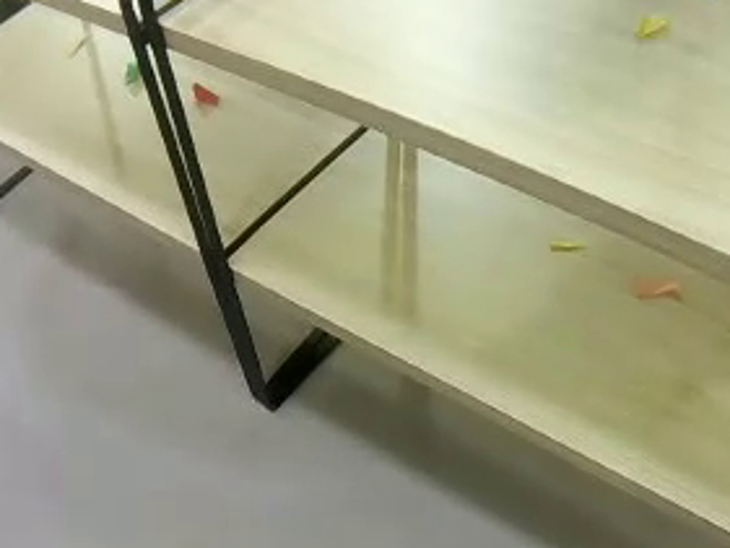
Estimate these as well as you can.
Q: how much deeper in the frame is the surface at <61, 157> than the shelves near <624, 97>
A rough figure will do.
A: Approximately 306 millimetres
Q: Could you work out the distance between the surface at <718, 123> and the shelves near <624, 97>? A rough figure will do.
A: Approximately 41 millimetres
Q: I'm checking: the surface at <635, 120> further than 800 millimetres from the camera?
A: No
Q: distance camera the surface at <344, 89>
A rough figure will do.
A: Approximately 402 millimetres
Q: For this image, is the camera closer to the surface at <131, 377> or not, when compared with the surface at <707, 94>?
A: No
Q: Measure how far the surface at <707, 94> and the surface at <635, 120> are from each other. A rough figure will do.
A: Approximately 39 millimetres
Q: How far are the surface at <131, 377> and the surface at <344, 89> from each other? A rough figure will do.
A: Approximately 417 millimetres
